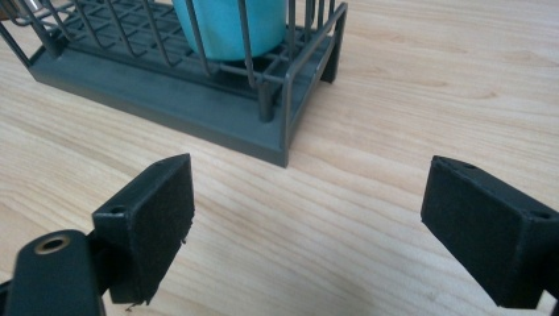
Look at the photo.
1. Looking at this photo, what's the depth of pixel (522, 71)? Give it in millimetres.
225 mm.
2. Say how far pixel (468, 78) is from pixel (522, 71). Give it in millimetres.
46 mm.
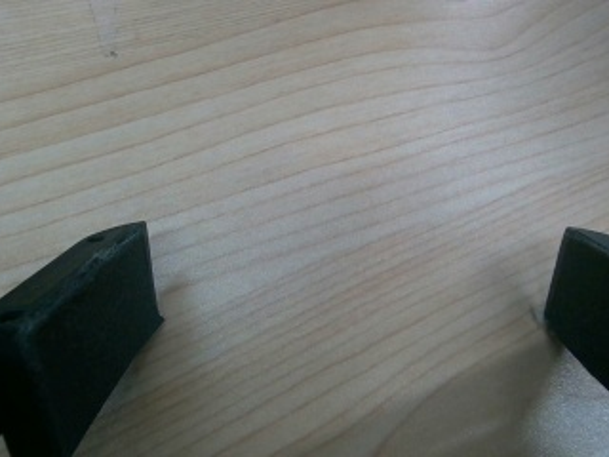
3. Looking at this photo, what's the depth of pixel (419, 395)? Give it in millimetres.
93 mm.
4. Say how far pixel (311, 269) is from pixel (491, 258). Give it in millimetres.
47 mm.
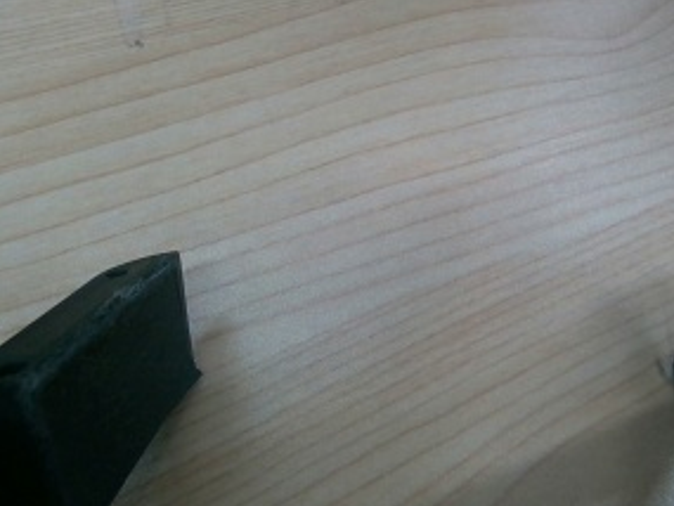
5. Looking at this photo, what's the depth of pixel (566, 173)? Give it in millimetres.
114 mm.
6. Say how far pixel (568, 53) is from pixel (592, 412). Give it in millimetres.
91 mm.
